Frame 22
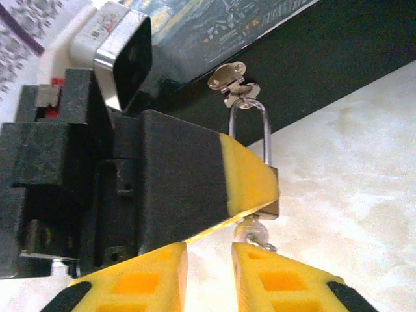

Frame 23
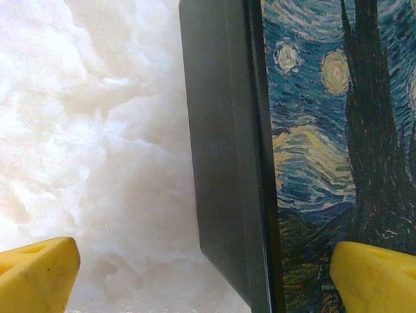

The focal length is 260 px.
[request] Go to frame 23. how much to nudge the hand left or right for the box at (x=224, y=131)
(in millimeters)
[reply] It's 7 millimeters right.
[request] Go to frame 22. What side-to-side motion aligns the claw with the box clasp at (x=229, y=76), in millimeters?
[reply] 11 millimeters right, more or less.
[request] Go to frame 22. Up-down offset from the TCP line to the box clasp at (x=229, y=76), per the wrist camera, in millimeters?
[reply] Moving 52 millimeters up aligns it.
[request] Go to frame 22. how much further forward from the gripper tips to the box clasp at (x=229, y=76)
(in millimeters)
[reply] The box clasp at (x=229, y=76) is 77 millimeters ahead.
